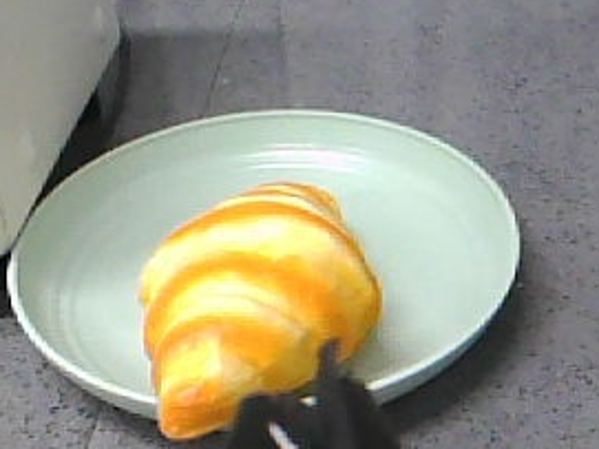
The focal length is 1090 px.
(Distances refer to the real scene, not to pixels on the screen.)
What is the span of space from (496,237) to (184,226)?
0.126 meters

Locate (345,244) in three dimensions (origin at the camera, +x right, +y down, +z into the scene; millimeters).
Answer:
(15, 7, 364)

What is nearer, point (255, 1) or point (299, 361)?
point (299, 361)

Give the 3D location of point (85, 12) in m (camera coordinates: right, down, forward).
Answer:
(-0.101, -0.100, 0.508)

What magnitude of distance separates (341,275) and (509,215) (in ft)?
0.313

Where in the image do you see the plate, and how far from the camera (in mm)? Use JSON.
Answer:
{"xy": [438, 202], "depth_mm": 459}

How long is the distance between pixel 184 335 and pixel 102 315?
0.326 ft

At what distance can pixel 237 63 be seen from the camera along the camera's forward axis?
0.614m

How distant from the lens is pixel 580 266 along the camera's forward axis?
0.441 meters

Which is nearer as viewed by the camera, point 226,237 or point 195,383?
point 195,383

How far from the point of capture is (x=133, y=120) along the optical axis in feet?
1.857

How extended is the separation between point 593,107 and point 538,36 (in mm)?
87

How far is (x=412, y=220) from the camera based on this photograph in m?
0.459

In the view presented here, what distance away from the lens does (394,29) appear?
637 millimetres

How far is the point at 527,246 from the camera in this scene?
45.3cm

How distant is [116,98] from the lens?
0.589 metres

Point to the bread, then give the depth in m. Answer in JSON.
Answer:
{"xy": [248, 295], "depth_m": 0.342}

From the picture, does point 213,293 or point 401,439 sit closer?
point 213,293

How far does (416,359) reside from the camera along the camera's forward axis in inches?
15.25
